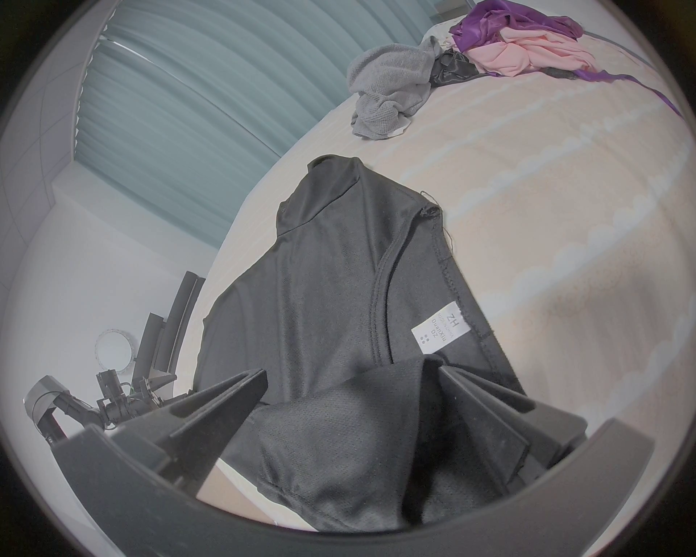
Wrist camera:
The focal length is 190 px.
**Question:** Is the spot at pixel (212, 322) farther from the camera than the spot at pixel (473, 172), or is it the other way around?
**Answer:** spot at pixel (212, 322)

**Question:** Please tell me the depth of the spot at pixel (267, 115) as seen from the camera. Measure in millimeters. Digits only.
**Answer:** 1058

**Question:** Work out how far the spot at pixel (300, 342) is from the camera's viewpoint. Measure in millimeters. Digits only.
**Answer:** 163

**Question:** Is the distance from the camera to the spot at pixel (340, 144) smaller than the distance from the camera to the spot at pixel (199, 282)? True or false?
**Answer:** True

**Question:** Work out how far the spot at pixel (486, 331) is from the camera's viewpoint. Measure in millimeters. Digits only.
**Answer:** 83

